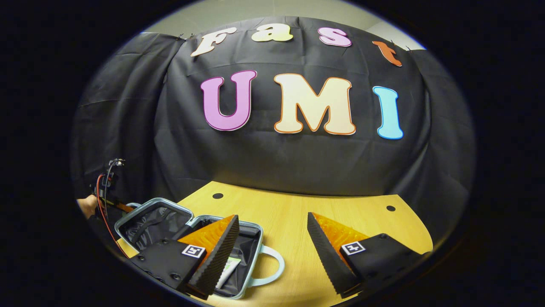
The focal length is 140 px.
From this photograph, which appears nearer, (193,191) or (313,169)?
(313,169)

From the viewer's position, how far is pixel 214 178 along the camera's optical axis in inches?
27.29

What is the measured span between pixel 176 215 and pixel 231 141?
0.439 m

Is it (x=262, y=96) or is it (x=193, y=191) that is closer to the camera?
(x=262, y=96)

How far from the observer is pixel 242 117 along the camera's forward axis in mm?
568

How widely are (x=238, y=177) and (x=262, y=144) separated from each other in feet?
0.763

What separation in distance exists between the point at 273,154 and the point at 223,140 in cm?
24.9

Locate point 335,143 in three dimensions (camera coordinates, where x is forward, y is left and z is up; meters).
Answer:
(0.559, -0.280, 0.064)

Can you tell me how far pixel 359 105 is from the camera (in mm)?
506

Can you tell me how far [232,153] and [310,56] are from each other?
2.260ft

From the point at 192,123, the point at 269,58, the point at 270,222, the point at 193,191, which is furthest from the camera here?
the point at 193,191

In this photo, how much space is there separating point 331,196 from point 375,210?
0.255 metres

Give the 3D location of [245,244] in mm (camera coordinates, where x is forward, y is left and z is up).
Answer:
(325, 81, -297)

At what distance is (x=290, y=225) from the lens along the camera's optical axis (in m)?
0.428

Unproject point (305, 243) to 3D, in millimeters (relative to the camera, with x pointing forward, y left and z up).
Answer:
(337, -105, -309)

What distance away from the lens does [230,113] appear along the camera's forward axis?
0.583 meters

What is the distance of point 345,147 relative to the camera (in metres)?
0.554

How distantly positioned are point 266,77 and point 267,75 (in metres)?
0.014

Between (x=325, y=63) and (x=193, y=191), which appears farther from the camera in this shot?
(x=193, y=191)

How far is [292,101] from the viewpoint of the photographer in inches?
21.35

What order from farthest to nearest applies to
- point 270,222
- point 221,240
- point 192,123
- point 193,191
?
point 193,191 → point 192,123 → point 270,222 → point 221,240

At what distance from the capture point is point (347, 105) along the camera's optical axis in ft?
1.692

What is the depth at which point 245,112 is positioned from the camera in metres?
0.559
